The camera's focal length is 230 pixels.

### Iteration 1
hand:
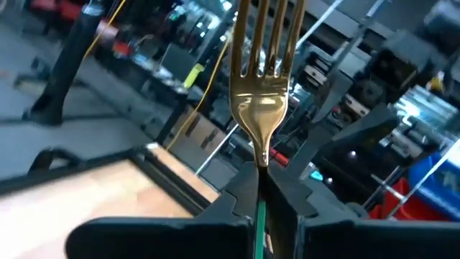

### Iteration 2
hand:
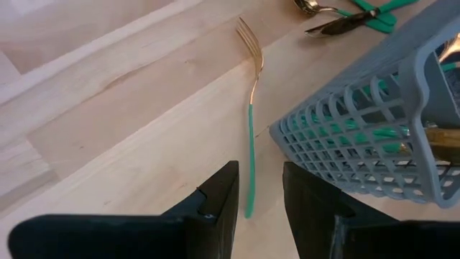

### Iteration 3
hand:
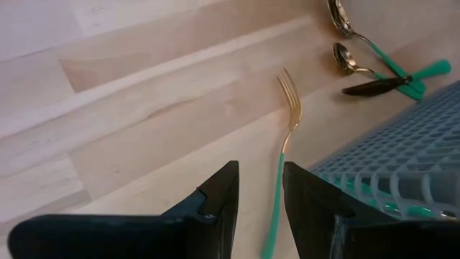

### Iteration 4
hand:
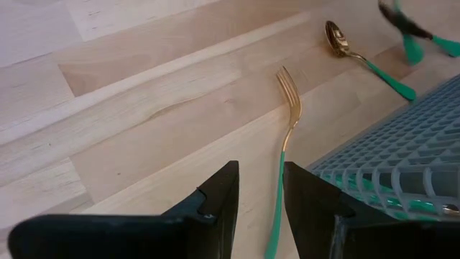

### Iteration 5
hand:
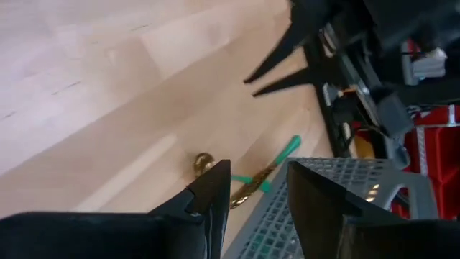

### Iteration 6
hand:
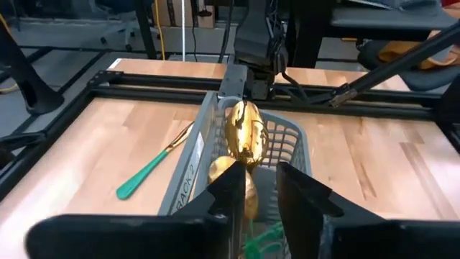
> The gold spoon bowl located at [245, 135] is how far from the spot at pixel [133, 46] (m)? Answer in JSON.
{"result_m": 2.79}
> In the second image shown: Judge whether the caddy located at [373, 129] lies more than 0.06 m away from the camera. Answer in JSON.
{"result": true}
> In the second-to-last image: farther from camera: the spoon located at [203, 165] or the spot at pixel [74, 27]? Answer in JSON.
{"result": "spoon located at [203, 165]"}
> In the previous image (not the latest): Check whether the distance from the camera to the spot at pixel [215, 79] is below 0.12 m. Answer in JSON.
{"result": false}
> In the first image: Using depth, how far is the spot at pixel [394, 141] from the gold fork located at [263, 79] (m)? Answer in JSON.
{"result_m": 0.25}
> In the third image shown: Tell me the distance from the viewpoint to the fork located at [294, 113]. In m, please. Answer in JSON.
{"result_m": 0.27}
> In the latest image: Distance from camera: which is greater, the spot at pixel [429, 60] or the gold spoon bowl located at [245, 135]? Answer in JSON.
{"result": "spot at pixel [429, 60]"}
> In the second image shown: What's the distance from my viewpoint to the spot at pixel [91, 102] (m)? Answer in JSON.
{"result_m": 0.21}
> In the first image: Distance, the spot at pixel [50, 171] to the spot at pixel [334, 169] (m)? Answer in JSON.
{"result_m": 3.39}
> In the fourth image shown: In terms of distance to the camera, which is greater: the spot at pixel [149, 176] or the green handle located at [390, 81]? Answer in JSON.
{"result": "green handle located at [390, 81]"}
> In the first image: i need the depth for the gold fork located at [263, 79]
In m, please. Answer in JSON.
{"result_m": 0.10}
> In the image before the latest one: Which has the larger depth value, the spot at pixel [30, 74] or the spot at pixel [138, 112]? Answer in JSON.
{"result": "spot at pixel [138, 112]"}
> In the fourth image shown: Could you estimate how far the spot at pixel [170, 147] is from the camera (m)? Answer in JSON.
{"result_m": 0.22}
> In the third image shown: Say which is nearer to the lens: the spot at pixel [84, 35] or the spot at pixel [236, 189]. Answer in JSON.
{"result": "spot at pixel [236, 189]"}
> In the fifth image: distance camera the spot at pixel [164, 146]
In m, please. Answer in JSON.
{"result_m": 0.23}
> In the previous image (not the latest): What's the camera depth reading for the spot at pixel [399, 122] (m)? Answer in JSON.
{"result_m": 0.18}
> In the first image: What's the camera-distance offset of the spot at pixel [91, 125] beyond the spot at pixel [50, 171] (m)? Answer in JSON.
{"result_m": 1.80}
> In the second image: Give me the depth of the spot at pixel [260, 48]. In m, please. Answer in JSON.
{"result_m": 0.27}
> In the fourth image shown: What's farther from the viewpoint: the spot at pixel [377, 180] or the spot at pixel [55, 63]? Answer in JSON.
{"result": "spot at pixel [55, 63]"}
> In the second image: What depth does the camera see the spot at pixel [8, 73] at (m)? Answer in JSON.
{"result_m": 0.20}
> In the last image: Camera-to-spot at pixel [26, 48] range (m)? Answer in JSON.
{"result_m": 2.56}
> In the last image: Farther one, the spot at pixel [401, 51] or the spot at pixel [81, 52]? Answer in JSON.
{"result": "spot at pixel [81, 52]"}
